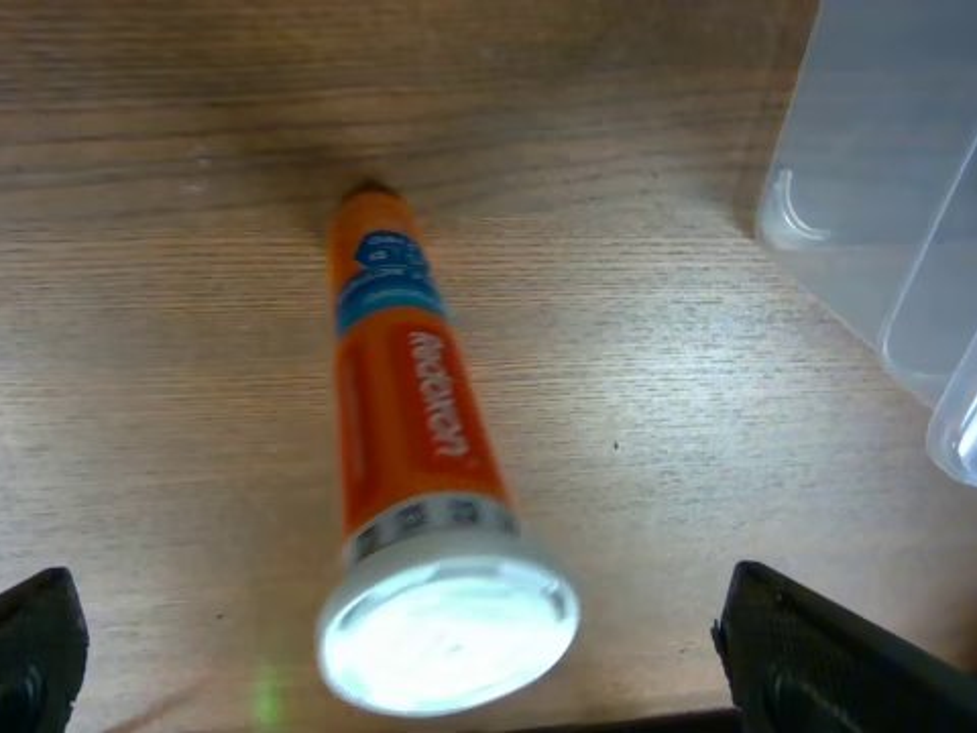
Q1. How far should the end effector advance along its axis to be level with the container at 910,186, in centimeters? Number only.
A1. 14.4

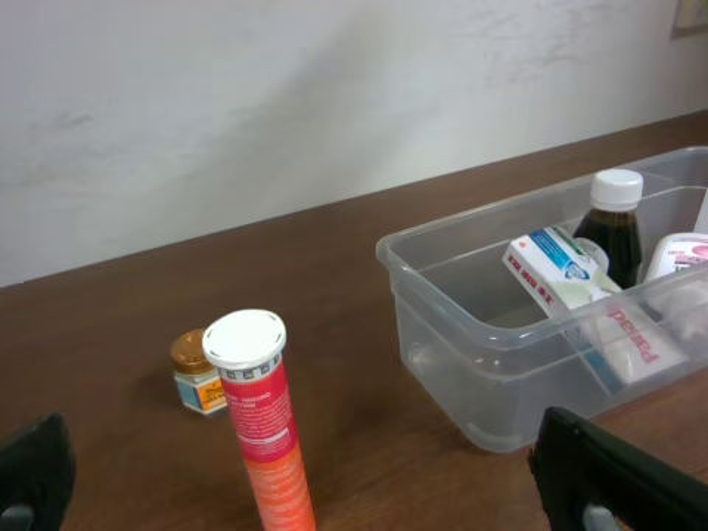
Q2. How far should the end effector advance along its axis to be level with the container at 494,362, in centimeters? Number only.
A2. 12.9

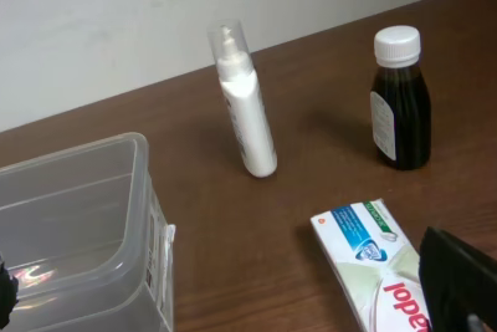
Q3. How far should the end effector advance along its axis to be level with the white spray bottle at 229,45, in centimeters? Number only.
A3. 25.0

